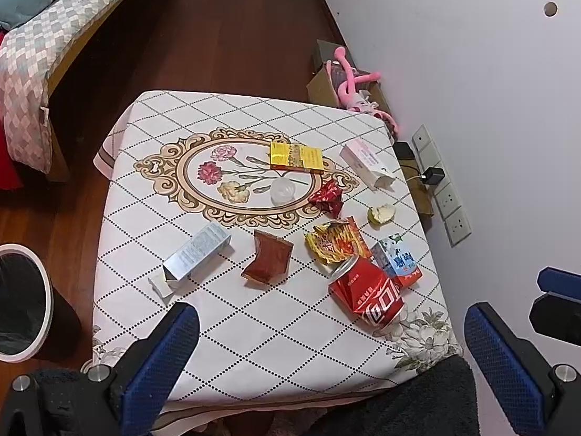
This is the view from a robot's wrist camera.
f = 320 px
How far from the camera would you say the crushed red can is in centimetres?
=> 44.6 centimetres.
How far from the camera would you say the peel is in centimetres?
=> 58.2 centimetres.
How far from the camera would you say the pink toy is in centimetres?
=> 126.2 centimetres.
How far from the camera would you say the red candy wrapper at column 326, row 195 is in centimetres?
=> 52.5 centimetres.
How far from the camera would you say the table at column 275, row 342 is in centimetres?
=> 40.1 centimetres.
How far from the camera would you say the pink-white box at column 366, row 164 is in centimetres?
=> 59.7 centimetres.
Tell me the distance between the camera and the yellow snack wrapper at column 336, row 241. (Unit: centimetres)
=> 50.9 centimetres.
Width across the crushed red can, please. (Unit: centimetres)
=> 9.5 centimetres.
